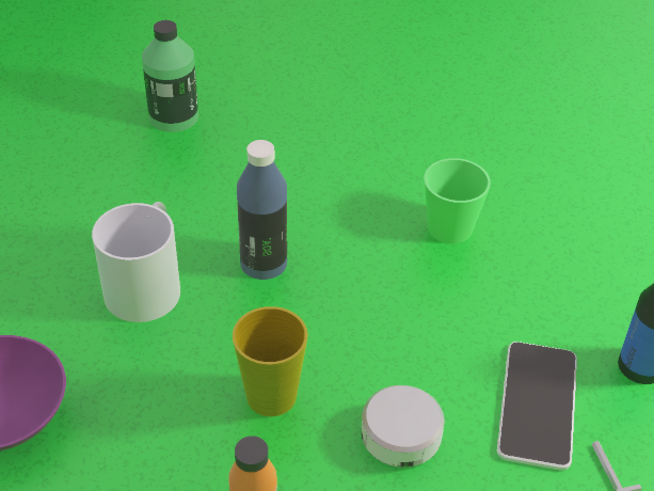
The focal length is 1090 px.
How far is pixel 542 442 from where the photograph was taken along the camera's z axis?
1134mm

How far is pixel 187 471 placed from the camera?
111.0cm

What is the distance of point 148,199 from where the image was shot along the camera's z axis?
54.93 inches

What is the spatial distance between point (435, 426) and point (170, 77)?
0.603 m

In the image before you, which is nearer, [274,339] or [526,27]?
[274,339]

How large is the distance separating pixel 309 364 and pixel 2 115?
60.9 cm

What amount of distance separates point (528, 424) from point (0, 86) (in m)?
0.893

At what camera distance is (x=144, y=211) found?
4.079ft

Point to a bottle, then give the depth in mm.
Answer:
(261, 214), 1224 mm

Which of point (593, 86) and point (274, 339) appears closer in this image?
point (274, 339)

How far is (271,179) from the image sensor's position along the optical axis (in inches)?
47.47

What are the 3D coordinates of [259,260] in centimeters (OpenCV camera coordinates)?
(-7.9, 1.8, 127.8)

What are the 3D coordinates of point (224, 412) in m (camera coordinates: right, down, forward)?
(-0.110, 0.179, 1.162)

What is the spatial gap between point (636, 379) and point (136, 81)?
816 mm

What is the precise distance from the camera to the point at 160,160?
1.449 metres

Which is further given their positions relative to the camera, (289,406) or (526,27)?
(526,27)

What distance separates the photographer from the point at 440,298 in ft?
4.217

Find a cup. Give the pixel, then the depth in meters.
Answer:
(455,186), 1.361 meters

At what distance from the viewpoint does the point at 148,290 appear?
47.87 inches
